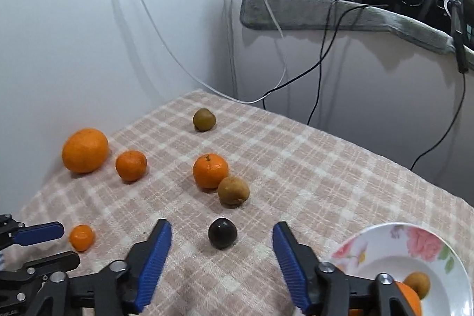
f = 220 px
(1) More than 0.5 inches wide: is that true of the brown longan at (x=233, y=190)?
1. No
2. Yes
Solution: 2
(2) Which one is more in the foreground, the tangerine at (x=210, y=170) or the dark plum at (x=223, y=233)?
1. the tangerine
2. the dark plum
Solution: 2
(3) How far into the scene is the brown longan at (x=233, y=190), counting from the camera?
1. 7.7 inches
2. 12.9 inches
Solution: 1
